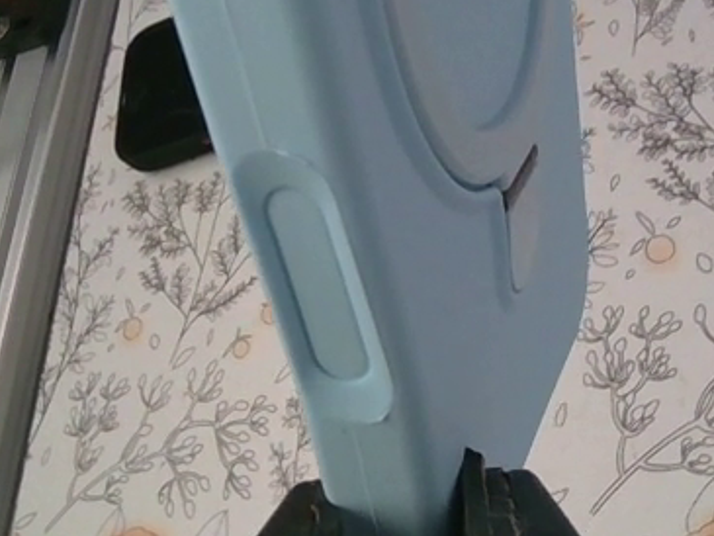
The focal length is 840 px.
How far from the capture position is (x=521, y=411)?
4.14 inches

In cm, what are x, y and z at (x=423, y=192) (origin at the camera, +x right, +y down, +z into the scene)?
(0.6, -0.7, 7.3)

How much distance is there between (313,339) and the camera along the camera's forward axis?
2.82 inches

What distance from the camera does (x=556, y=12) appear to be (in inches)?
3.93

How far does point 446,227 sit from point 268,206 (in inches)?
0.78

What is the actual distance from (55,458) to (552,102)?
11.34 inches

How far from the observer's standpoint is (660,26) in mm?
279

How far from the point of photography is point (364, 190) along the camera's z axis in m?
0.065

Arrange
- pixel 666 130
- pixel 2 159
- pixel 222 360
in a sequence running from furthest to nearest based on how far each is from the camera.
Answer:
pixel 2 159 → pixel 222 360 → pixel 666 130

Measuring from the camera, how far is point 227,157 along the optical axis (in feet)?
0.208

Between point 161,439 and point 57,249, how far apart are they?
0.120 meters

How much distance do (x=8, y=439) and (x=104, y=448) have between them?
5.9cm

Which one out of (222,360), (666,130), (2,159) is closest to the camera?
(666,130)

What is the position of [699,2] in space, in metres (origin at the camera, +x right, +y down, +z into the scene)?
(0.117, -0.090, 0.276)

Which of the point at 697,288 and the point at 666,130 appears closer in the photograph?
the point at 697,288

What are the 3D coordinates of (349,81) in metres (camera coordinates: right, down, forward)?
(-0.001, -0.014, 0.061)

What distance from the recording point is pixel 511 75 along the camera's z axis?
0.297 feet

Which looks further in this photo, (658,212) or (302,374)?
(658,212)

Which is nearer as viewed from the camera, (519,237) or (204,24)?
(204,24)

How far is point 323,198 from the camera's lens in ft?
0.209

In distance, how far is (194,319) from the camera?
32.7cm

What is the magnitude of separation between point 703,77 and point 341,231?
23.7 centimetres

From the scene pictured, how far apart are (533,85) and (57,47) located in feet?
1.286
